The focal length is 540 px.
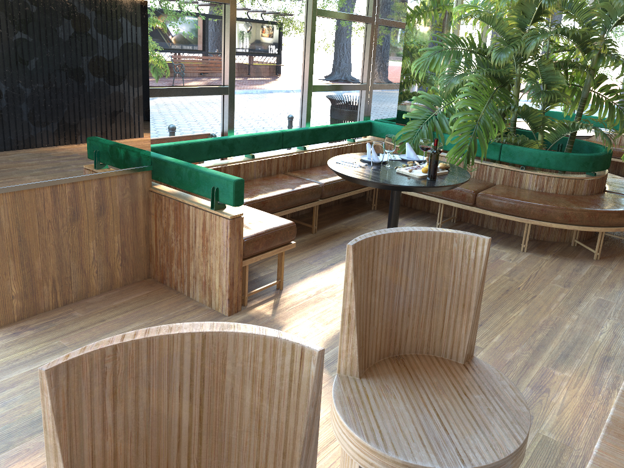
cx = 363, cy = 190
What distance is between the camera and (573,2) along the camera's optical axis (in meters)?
5.47

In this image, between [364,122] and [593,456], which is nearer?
[593,456]

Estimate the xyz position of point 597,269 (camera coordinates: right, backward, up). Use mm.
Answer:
(1941, -4489, -655)

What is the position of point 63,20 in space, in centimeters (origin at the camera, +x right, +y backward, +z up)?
(-159, -287, 90)

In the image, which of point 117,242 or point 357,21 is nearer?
point 117,242

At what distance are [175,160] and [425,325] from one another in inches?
89.6

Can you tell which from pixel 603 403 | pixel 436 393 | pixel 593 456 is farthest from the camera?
pixel 603 403

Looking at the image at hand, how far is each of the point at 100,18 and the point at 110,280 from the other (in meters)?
1.59

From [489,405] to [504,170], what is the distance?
383 centimetres

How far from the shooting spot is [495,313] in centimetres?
358

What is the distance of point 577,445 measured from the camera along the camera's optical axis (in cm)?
241

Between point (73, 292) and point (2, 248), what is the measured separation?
1.69ft

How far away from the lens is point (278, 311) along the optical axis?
11.0ft

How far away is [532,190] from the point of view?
196 inches

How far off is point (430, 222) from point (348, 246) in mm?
3951

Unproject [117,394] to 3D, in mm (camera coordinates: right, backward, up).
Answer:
(-427, -942, -355)

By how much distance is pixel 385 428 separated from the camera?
137 cm

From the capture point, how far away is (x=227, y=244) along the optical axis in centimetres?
314

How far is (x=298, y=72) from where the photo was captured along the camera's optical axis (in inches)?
199

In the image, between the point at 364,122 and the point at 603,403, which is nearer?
the point at 603,403

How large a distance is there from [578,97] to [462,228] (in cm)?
202

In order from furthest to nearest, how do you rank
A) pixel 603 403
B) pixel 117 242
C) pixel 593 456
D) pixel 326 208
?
1. pixel 326 208
2. pixel 117 242
3. pixel 603 403
4. pixel 593 456

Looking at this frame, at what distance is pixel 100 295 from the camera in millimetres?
3374
